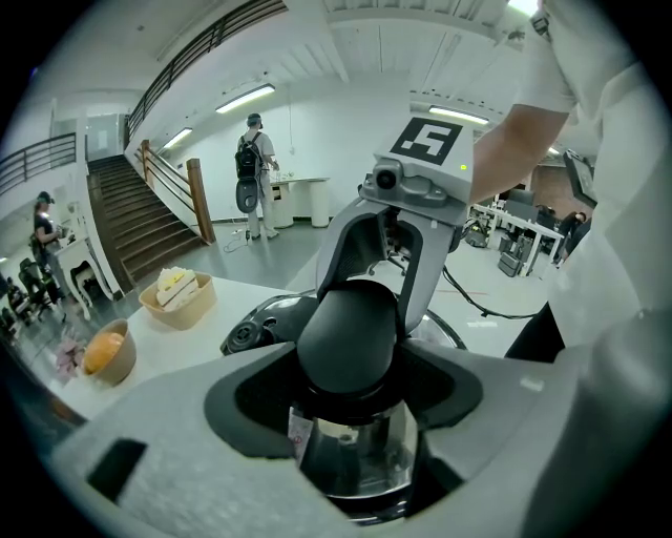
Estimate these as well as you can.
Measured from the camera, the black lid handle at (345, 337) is 10.7 cm away.
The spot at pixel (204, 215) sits 188.2 cm from the camera.
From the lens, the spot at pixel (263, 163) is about 174.5 cm away.
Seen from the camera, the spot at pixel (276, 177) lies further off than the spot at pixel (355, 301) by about 248.3 cm.
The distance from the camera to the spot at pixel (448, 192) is 12.7 cm.
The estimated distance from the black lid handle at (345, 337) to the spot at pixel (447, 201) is 15.2 cm.
